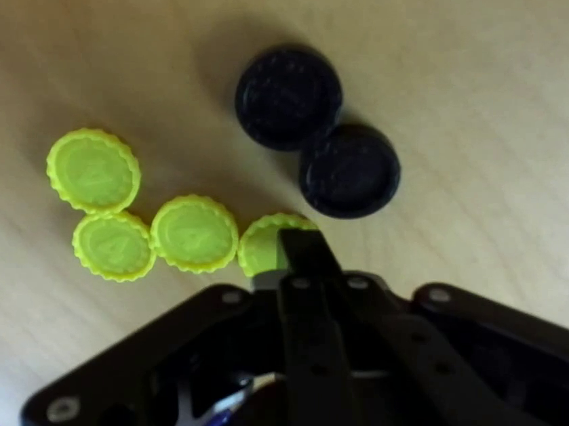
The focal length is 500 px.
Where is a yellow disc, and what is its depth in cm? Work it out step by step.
Pixel: (94, 173)
Edges: (48, 156), (138, 186)
Size in the image = sqrt((138 - 48)^2 + (186 - 156)^2) = 95 px
Physical size ≈ 3.2 cm
Depth = focal length * physical size / size in the image = 500 * 3.2 / 95 = 16.8 cm
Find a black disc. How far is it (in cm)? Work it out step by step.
Pixel: (287, 93)
Edges: (241, 123), (334, 72)
Size in the image = sqrt((334 - 241)^2 + (123 - 72)^2) = 106 px
Physical size ≈ 3.0 cm
Depth = focal length * physical size / size in the image = 500 * 3.0 / 106 = 14.2 cm
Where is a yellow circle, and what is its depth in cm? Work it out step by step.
Pixel: (116, 252)
Edges: (74, 250), (150, 244)
Size in the image = sqrt((150 - 74)^2 + (250 - 244)^2) = 76 px
Physical size ≈ 3.0 cm
Depth = focal length * physical size / size in the image = 500 * 3.0 / 76 = 19.7 cm
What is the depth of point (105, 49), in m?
0.149
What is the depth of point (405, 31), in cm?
13.5
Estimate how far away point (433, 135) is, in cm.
15.0
